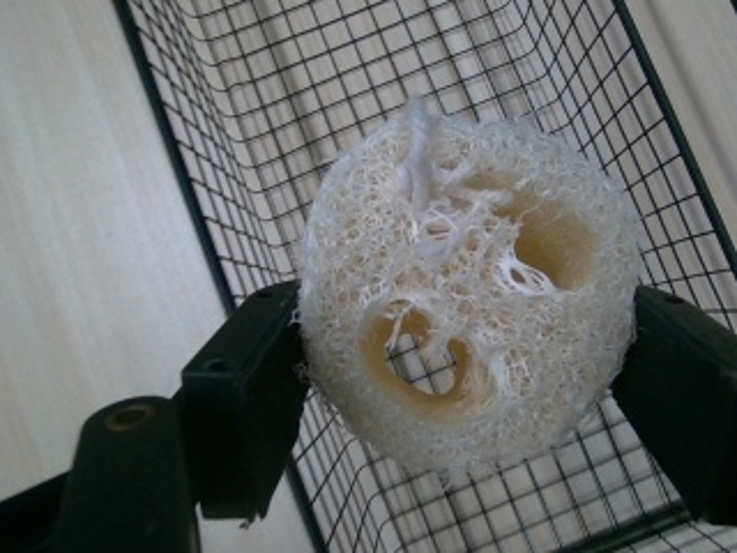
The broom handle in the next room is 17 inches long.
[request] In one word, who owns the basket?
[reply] Unknown
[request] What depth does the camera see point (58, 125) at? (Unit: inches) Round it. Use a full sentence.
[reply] The distance between the lens and point (58, 125) is 10 in.
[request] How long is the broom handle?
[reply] 17 inches
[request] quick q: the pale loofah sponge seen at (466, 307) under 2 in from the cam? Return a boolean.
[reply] False
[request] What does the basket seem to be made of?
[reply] Dark metal wire
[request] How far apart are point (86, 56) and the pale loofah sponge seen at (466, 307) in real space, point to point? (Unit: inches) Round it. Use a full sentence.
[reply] The straight-line distance between point (86, 56) and the pale loofah sponge seen at (466, 307) is 10 in.
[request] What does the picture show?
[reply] A black gripper holds a pale loofah sponge over a dark wire basket on a light wood-look surface.
